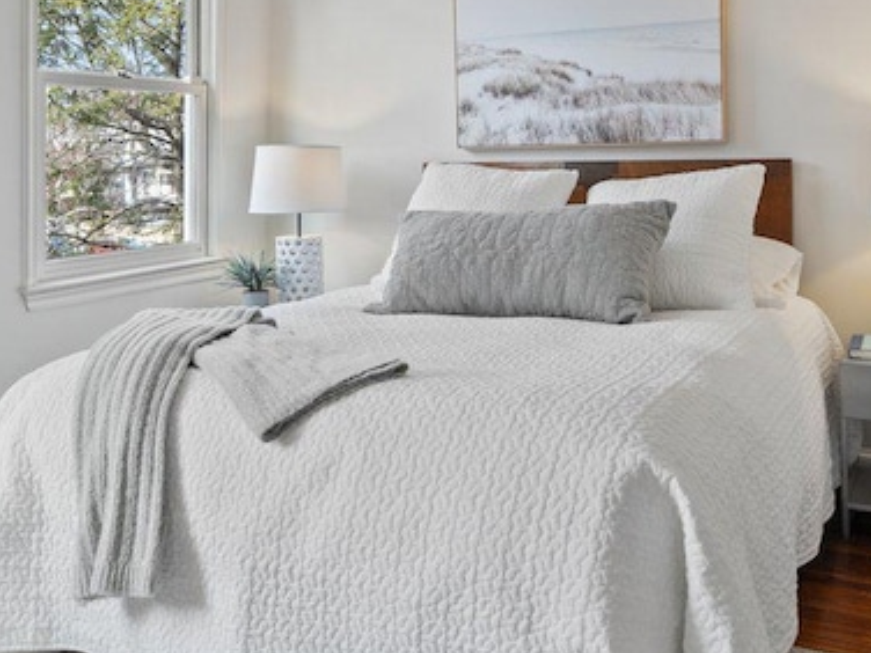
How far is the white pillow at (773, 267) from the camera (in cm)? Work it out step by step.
Opposite edges: (777, 240), (777, 309)
True size ~ 21.2 cm
Size in pixels = 309 - 240 = 69 px
Focal length ~ 1120 px
Depth = focal length * true size / size in pixels = 1120 * 21.2 / 69 = 344.1 cm
